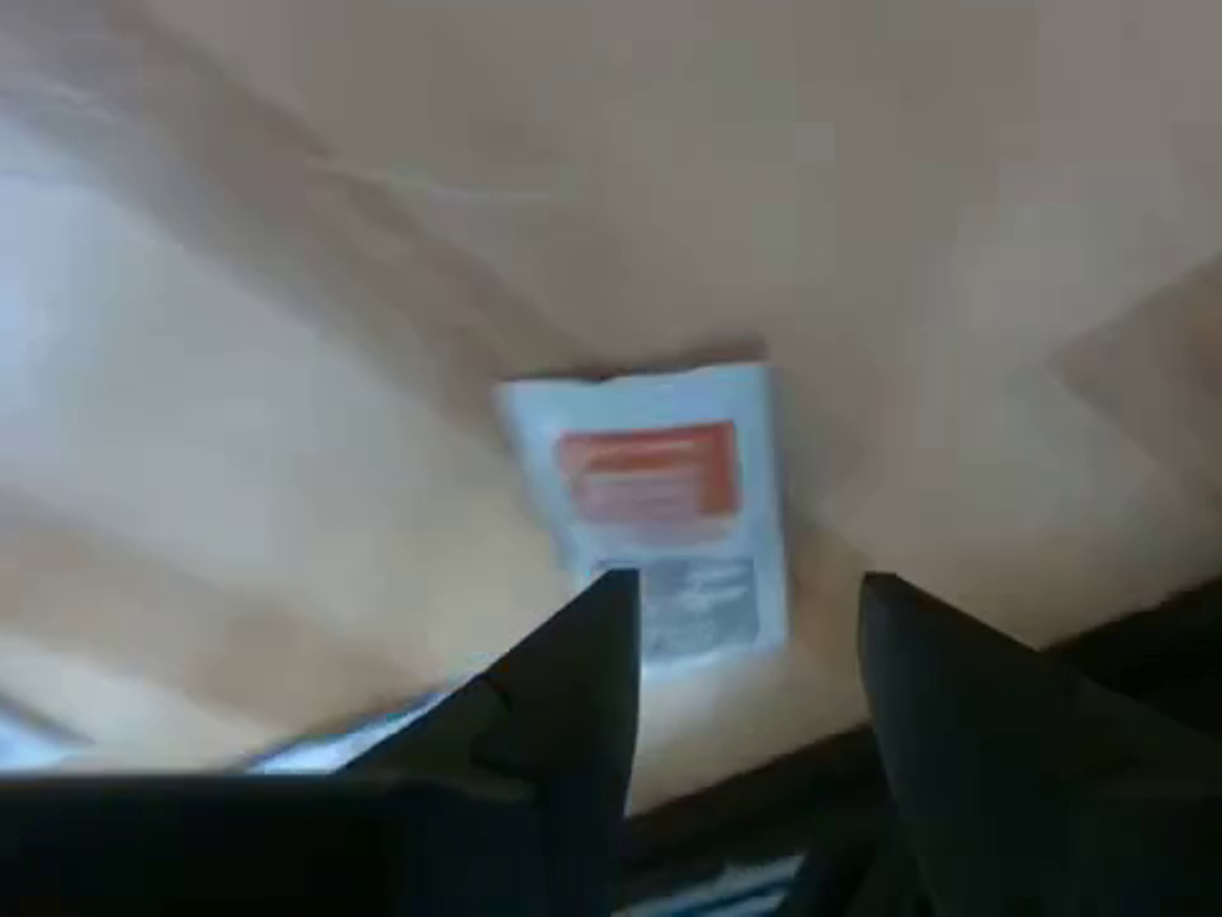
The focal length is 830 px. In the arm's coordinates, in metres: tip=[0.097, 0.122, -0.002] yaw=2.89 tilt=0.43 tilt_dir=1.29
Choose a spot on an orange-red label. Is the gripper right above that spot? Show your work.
Orange-red label: pixel (647, 475)
Going straight down, the gripper lands at: (754, 602)
Offset right in the picture ~ -0.013 m
Offset up in the picture ~ 0.026 m
Picture right, in the arm's axes = (cos(yaw), sin(yaw)) = (cos(2.89), sin(2.89)) = (-0.969, 0.249)
Picture up, in the arm's axes = (-sin(yaw), cos(yaw)) = (-0.249, -0.969)
Move = offset right * picture right + offset up * picture up = -0.013 * (-0.969, 0.249) + 0.026 * (-0.249, -0.969) = (0.006, -0.028) m
New position = tip + move = (0.097, 0.122) + (0.006, -0.028) = (0.103, 0.094) m
Distance to move = sqrt(0.006**2 + (-0.028)**2) = 0.029 m
Lined up (within 0.02 m)? 0.029 >= 0.02, so no
